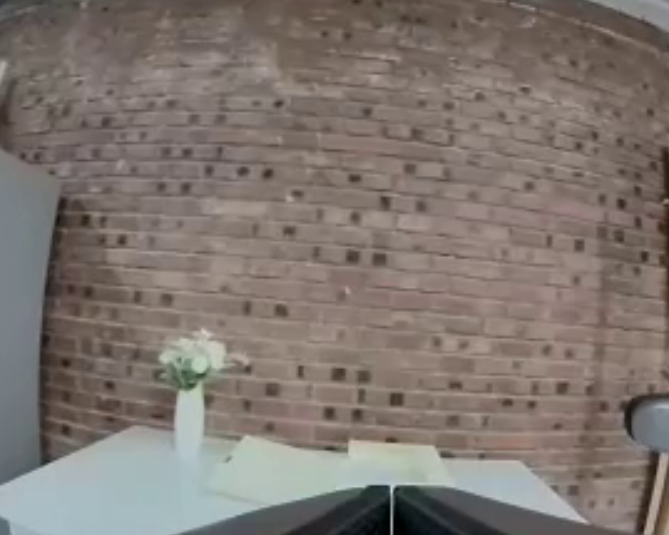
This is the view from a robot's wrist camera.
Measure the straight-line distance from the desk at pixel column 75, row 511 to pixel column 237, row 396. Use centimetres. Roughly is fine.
about 54 centimetres
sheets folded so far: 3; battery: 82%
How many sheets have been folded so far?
So far, 3 sheets have been folded.
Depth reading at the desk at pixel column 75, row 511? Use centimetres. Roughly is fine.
about 55 centimetres
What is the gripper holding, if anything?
Nothing that can be seen
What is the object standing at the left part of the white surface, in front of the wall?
It is a white vase holding pale flowers with some green leaves.
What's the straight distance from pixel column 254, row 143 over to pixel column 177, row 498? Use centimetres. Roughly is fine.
about 98 centimetres
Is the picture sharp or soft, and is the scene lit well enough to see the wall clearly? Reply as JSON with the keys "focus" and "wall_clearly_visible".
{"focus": "soft", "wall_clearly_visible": true}
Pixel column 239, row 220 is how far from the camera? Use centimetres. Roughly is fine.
about 112 centimetres
